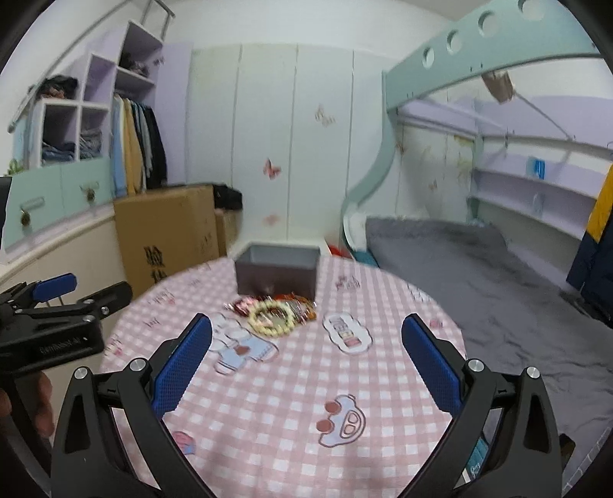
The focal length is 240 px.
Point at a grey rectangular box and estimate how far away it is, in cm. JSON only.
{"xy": [267, 270], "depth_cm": 38.8}
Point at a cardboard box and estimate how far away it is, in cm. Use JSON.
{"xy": [167, 232], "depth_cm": 89.3}
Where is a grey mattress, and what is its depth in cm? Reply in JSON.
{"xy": [452, 274], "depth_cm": 91.9}
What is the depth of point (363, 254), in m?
1.328
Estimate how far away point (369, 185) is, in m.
1.569
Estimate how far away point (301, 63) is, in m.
1.253
